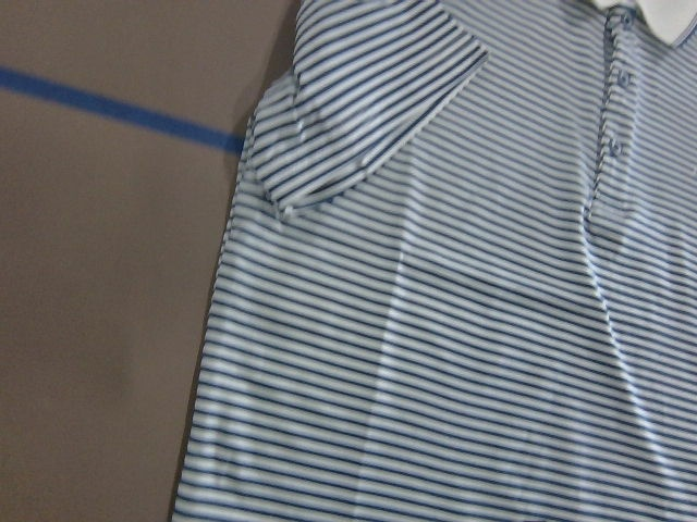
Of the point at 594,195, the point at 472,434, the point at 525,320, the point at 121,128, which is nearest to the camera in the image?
the point at 121,128

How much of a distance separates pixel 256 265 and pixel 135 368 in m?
0.070

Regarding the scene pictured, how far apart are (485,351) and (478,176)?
0.332 feet

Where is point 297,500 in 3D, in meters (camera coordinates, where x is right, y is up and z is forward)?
(-0.024, -0.110, 0.235)

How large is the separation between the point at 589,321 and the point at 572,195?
0.259 feet

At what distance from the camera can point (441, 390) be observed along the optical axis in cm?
26.9

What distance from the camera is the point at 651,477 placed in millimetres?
309

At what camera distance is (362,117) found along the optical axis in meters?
0.267

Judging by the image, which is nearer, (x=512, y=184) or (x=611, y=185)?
(x=512, y=184)

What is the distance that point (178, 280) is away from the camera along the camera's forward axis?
0.767 feet

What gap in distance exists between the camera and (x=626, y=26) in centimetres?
35.2

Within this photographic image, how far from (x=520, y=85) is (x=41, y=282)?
285 mm

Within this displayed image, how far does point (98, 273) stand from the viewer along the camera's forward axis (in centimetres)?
22.4

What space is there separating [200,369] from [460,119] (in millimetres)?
199

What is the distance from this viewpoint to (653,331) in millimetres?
329

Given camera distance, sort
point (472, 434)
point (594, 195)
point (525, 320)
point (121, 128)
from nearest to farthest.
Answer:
point (121, 128), point (472, 434), point (525, 320), point (594, 195)

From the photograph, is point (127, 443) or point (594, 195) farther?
point (594, 195)

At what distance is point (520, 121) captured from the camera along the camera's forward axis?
1.027 ft

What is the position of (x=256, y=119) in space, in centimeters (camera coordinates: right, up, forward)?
(-4.6, 7.3, 25.4)

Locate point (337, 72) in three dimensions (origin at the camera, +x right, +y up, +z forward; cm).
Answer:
(-0.6, 10.0, 26.5)

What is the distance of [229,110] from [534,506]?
0.872 ft

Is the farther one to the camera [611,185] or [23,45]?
[611,185]

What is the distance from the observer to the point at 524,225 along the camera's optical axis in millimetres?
304
